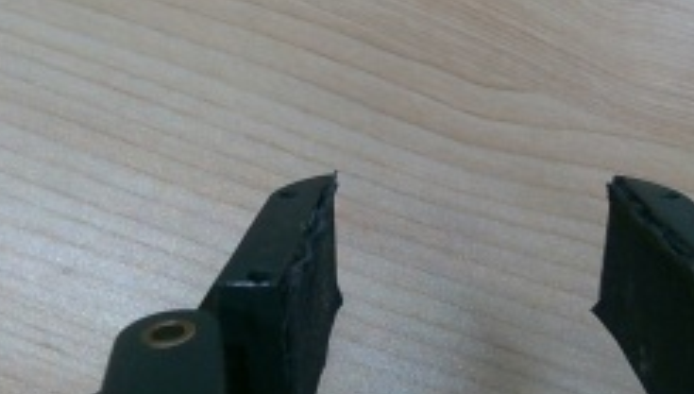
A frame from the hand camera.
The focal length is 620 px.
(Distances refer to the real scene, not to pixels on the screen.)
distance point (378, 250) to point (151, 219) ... 4.7 centimetres
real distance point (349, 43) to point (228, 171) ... 4.7 centimetres
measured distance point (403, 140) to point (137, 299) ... 6.6 centimetres
